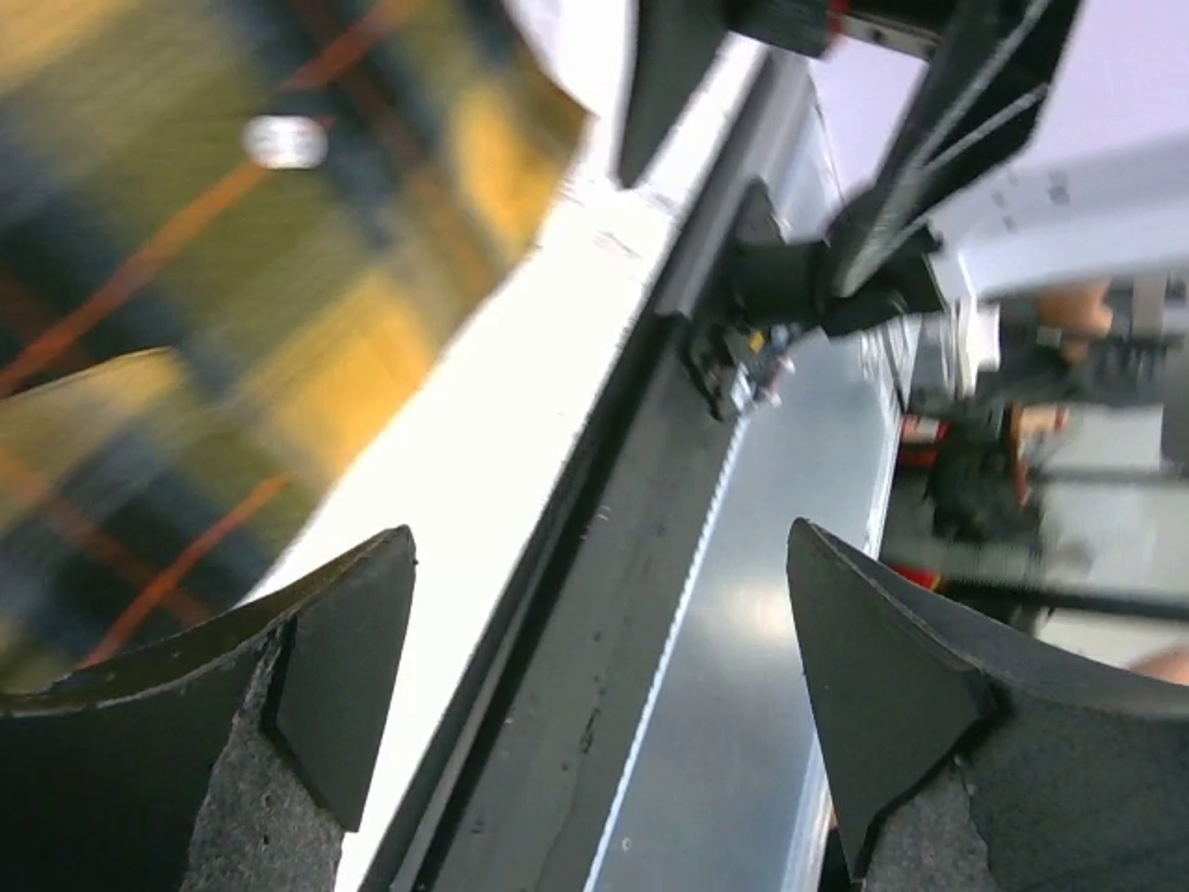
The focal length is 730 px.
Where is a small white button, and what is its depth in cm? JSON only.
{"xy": [283, 144], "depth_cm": 18.8}
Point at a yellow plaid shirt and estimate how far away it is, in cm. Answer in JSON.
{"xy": [220, 320], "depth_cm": 19.0}
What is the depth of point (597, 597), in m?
0.397
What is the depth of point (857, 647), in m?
0.107
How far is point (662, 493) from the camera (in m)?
0.455
